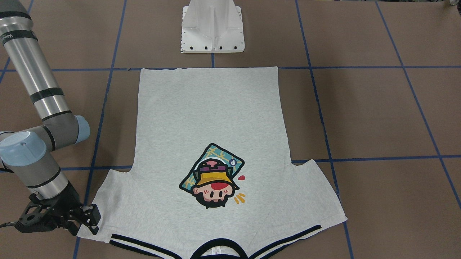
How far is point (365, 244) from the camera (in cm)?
74.9
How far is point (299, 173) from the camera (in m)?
0.82
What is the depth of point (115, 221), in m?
0.75
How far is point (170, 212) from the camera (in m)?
0.76
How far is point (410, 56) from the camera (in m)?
1.07
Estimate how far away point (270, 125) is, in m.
0.90
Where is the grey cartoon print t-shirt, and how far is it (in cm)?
(212, 173), 81.6 cm
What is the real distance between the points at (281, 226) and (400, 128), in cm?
58.9
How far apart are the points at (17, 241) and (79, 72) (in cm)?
60.3
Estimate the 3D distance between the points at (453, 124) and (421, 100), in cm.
13.9
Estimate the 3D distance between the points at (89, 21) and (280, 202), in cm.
107.8
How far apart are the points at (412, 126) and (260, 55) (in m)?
0.64
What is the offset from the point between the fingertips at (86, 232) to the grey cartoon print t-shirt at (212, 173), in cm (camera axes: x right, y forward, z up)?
35.4, 10.4, 15.1
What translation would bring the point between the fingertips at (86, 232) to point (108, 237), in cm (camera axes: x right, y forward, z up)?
5.9, 0.9, -1.8
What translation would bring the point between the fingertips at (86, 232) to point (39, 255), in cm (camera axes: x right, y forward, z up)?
-12.6, -1.0, -5.9
